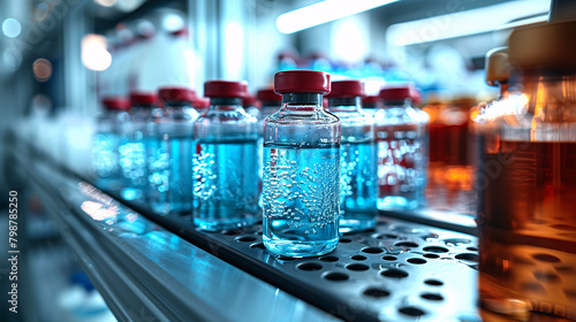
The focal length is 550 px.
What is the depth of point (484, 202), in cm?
17.9
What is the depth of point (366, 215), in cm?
22.7
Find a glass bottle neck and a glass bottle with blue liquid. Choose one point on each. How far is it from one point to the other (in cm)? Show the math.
Glass bottle neck: pixel (302, 101), depth ≈ 18.7 cm
Glass bottle with blue liquid: pixel (302, 169), depth ≈ 19.0 cm
Difference in the image plane ≈ 2.3 cm
Depth difference = 19.0 − 18.7 = 0.3 cm
Total distance = √(difference in the image plane² + depth difference²) = √(2.3² + 0.3²) = 2.3 cm
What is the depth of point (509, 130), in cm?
17.5
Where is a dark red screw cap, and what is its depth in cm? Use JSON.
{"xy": [302, 82], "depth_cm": 18.1}
